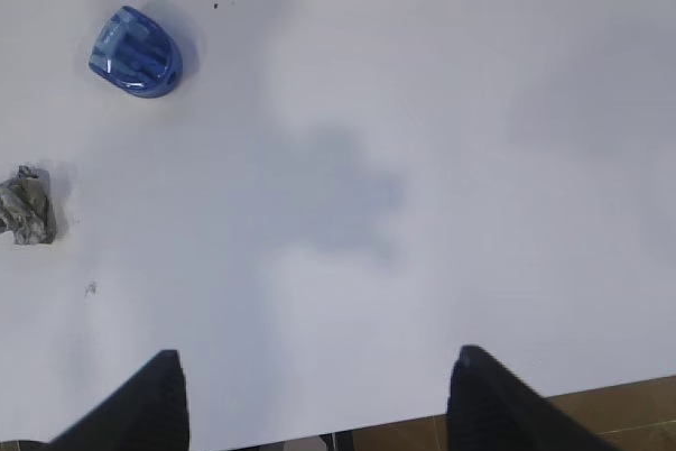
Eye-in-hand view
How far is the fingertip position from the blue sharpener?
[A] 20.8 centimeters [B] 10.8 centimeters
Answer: [A] 20.8 centimeters
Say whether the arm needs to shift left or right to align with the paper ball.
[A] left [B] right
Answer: [A] left
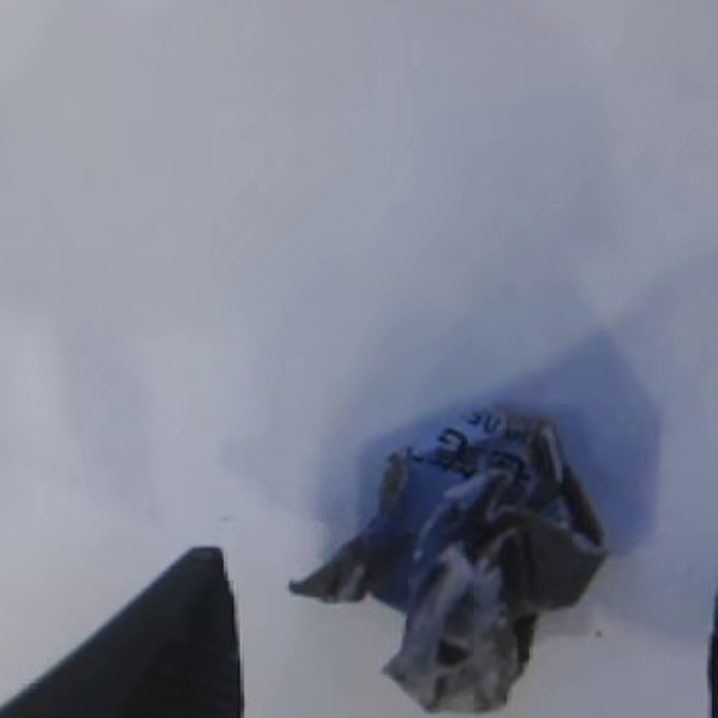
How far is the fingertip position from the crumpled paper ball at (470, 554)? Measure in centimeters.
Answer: 0.8 centimeters
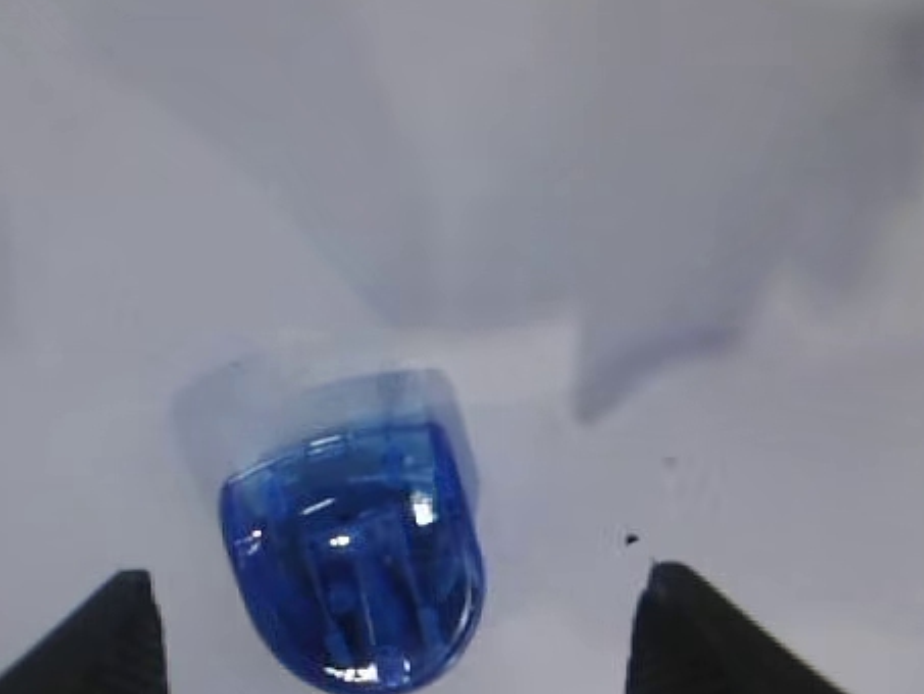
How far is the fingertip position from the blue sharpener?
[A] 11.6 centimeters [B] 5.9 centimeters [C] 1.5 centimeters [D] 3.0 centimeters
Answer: [D] 3.0 centimeters
